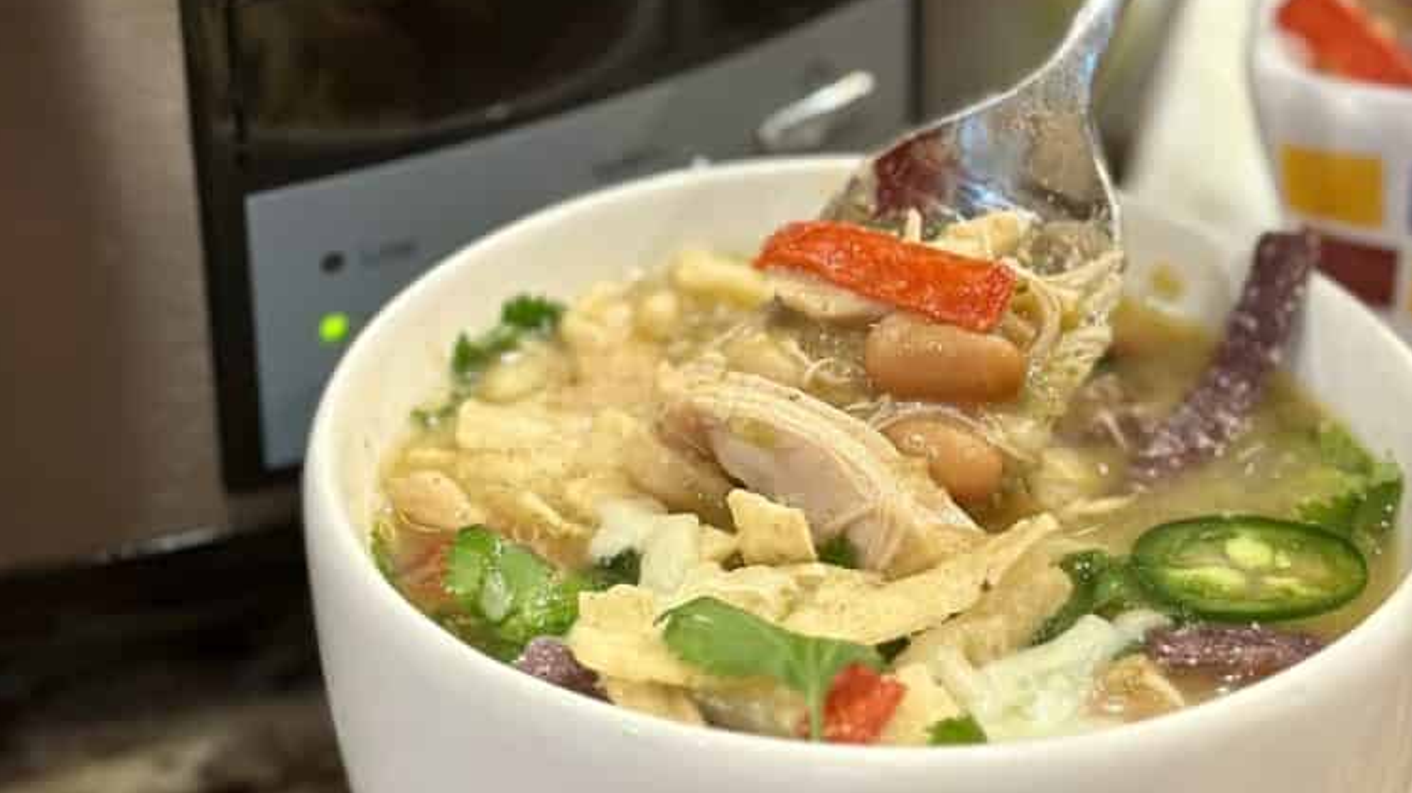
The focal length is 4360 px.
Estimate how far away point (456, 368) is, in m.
0.512
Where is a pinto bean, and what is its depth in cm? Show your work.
Location: (942, 361)
Endpoints: (866, 350), (1025, 376)
Apparent span = sqrt((1025 - 866)**2 + (376 - 350)**2) = 161 px
Real span ~ 1.8 cm
Distance from the camera = focal length * real span / apparent span = 4360 * 1.8 / 161 = 48.7 cm
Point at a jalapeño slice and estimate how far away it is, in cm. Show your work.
Location: (1249, 568)
Endpoints: (1132, 560), (1367, 575)
Apparent span = sqrt((1367 - 1132)**2 + (575 - 560)**2) = 235 px
Real span ~ 2.6 cm
Distance from the camera = focal length * real span / apparent span = 4360 * 2.6 / 235 = 48.2 cm
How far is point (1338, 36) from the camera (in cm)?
58.8
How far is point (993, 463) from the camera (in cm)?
48.0
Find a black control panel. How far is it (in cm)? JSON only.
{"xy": [536, 67], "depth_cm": 52.7}
